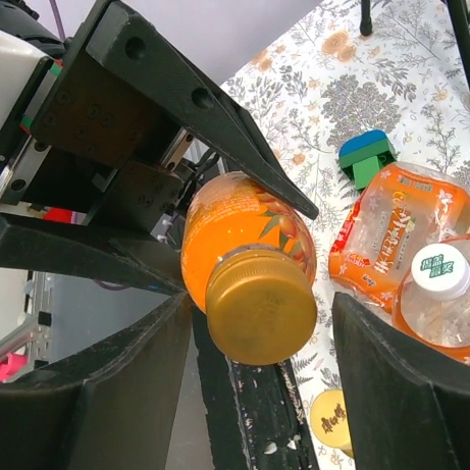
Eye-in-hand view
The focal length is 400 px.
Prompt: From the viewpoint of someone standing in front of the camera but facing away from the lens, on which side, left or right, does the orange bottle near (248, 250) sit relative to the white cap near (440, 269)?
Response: Left.

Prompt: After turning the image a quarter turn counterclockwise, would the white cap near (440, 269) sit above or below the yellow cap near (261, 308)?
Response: Above.

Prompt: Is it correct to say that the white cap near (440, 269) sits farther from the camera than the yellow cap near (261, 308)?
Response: Yes.

